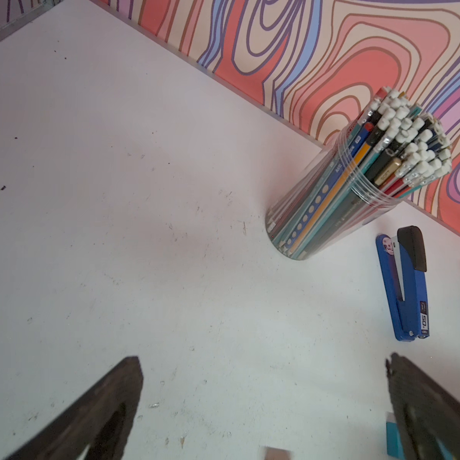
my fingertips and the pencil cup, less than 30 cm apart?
Yes

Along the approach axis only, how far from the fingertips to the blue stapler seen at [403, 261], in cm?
About 24.8 cm

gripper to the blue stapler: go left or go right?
Right

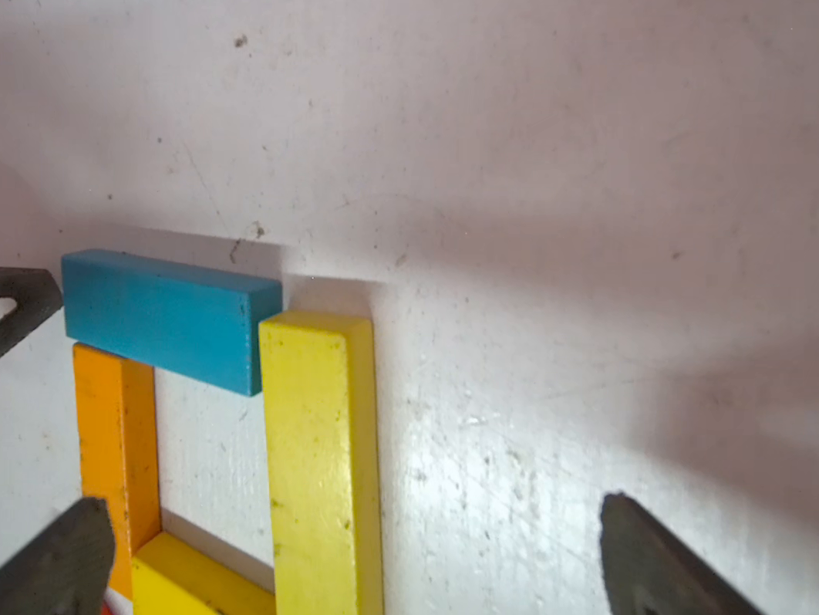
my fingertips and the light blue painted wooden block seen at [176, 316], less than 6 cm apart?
No

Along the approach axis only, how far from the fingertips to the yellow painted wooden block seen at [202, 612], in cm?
About 3.7 cm

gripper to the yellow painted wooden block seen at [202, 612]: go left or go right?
Left

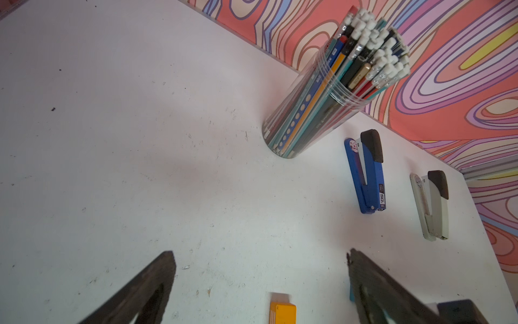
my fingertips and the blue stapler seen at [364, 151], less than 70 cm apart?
Yes

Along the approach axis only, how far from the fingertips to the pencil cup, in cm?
About 15.2 cm

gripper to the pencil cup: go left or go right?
Right

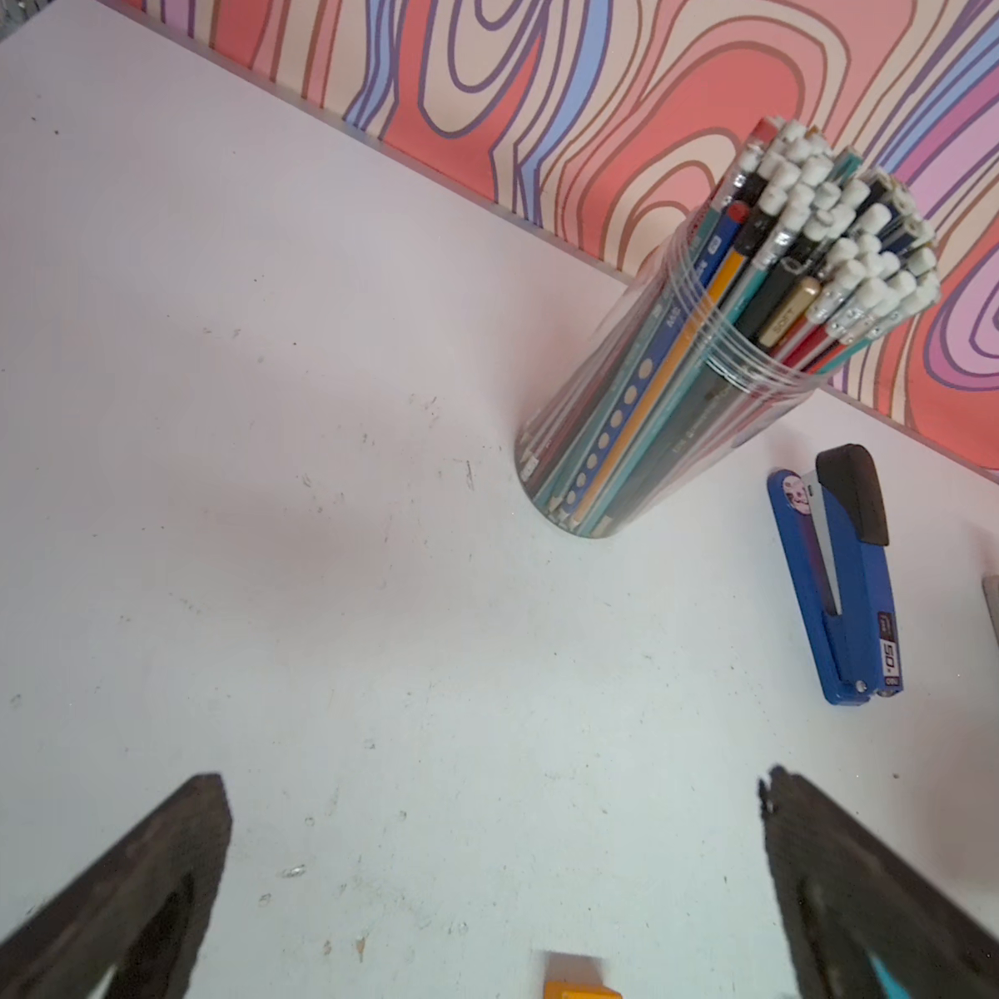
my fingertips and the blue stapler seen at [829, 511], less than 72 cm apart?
Yes

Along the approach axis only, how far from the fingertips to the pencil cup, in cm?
About 15.4 cm

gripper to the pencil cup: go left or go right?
Right

